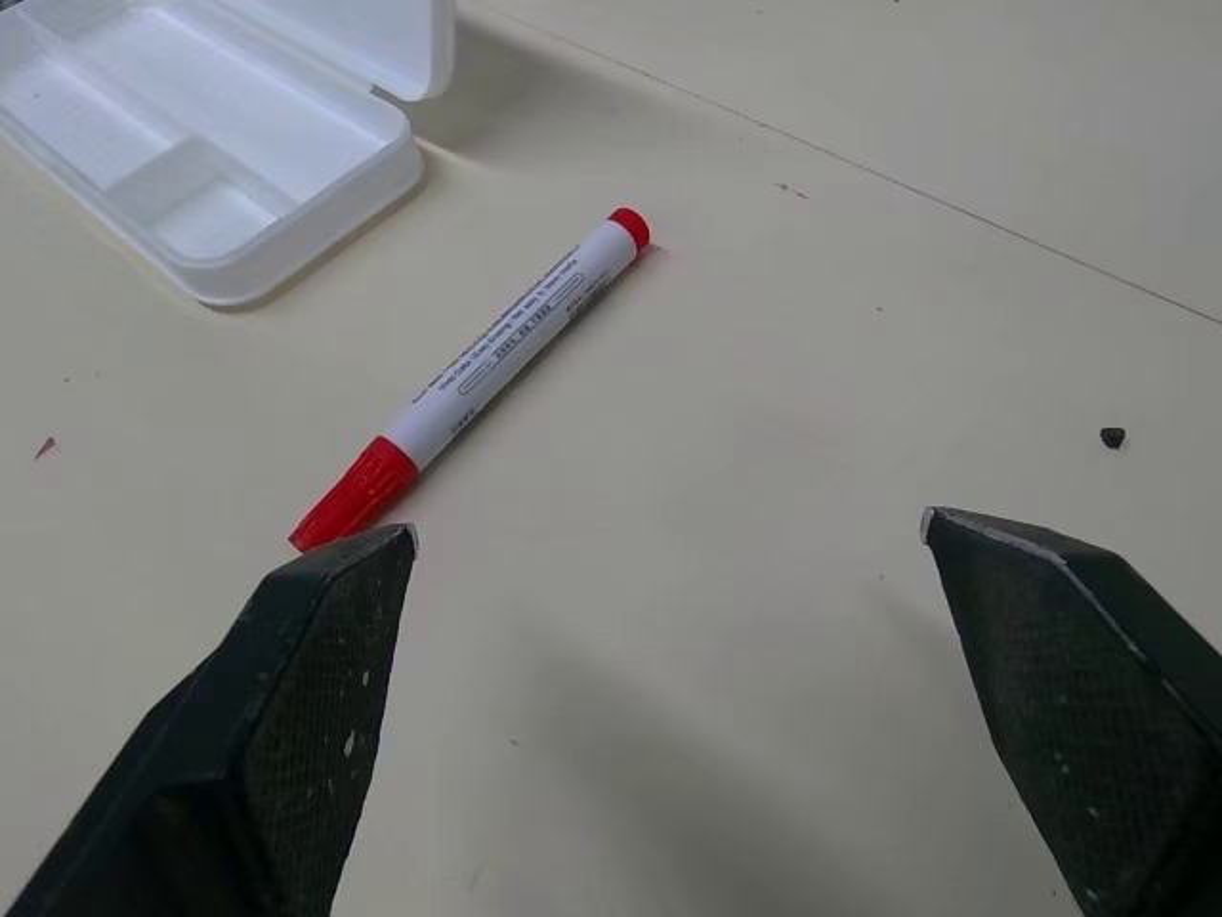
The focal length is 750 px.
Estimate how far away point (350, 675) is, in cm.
7.8
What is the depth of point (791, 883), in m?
0.125
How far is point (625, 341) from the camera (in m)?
0.203
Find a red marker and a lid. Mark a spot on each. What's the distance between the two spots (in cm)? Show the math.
Red marker: at (461, 392), depth: about 18.1 cm
Lid: at (392, 42), depth: about 21.5 cm
Offset in the image plane: about 10.8 cm
Depth offset = 21.5 - 18.1 = 3.4 cm
Distance = sqrt(offset in the image plane^2 + depth offset^2) = sqrt(10.8^2 + 3.4^2) = 11.3 cm
